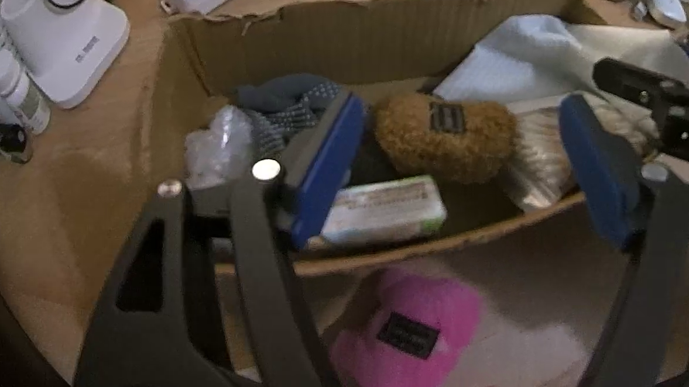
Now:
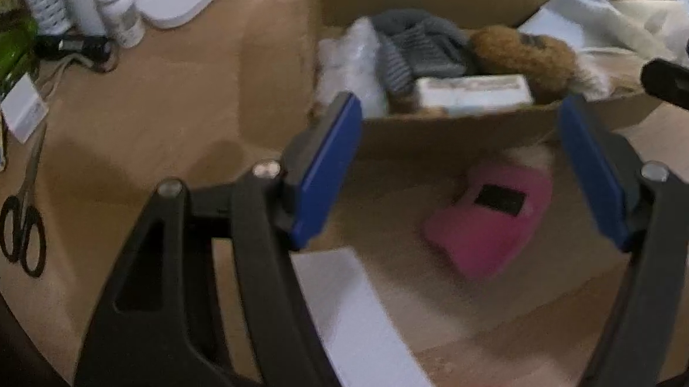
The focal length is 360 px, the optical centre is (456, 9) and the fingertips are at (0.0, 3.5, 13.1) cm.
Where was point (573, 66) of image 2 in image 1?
[510, 146]
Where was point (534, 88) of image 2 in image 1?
[448, 193]
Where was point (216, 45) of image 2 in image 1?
[112, 125]
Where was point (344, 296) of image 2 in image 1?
out of view
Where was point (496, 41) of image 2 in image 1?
[395, 127]
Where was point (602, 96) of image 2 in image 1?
[548, 193]
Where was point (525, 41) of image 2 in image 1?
[438, 121]
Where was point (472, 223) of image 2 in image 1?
[380, 361]
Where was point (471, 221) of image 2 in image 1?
[380, 359]
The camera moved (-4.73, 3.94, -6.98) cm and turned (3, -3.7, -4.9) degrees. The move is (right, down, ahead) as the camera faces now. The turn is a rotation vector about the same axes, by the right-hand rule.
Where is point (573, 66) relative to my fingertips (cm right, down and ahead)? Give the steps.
In image 1: (510, 146)
Lens distortion: small
With the camera's turn undone = (510, 146) rotated by (-3, 3.7, 4.9) degrees = (522, 175)
Parallax in y = 175 - 66 = 109 px
Pixels from centre = 175 - 9 = 166 px
Depth = (focal length × move down - pixels from centre × move ahead) / parallax = (360 × 3.94 - 166 × (-6.98)) / 109 = (1418.4 - (-1158.68)) / 109 = 2577.08 / 109 = 23.6 cm
Right of the camera ≈ 8.1 cm
Down from the camera ≈ 4.0 cm
Offset = (right, down, depth) - fingertips = (8.1, 4.0, 23.6) - (0.0, 3.5, 13.1) = (8.1, 0.5, 10.5) cm
Between the fingers? no
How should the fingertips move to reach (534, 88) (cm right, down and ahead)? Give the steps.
In image 1: (448, 193)
Lens distortion: noticeable, but triangulation still works here
With the camera's turn undone = (448, 193) rotated by (-3, 3.7, 4.9) degrees = (454, 217)
Parallax in y = 217 - 88 = 129 px
Pixels from centre = 217 - 9 = 208 px
Depth = (focal length × move down - pixels from centre × move ahead) / parallax = (360 × 3.94 - 208 × (-6.98)) / 129 = (1418.4 - (-1451.84)) / 129 = 2870.24 / 129 = 22.2 cm
Right of the camera ≈ 5.0 cm
Down from the camera ≈ 5.0 cm
Offset = (right, down, depth) - fingertips = (5.0, 5.0, 22.2) - (0.0, 3.5, 13.1) = (5.0, 1.5, 9.1) cm
Between the fingers? no
